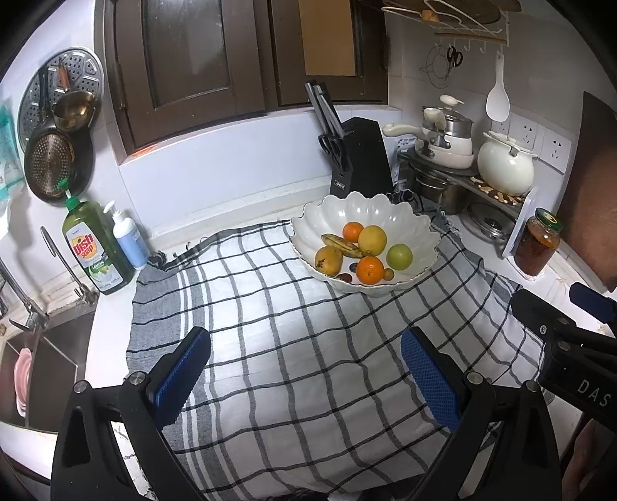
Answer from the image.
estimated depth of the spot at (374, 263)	0.38 metres.
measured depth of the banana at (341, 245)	0.45 metres.
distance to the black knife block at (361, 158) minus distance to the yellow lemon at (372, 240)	0.07 metres.
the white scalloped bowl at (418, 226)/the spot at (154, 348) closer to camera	The spot at (154, 348).
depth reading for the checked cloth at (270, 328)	0.36 metres.
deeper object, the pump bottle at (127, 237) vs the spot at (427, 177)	The spot at (427, 177).
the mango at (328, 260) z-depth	0.40 metres.
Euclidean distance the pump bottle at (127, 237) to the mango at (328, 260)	0.44 metres.
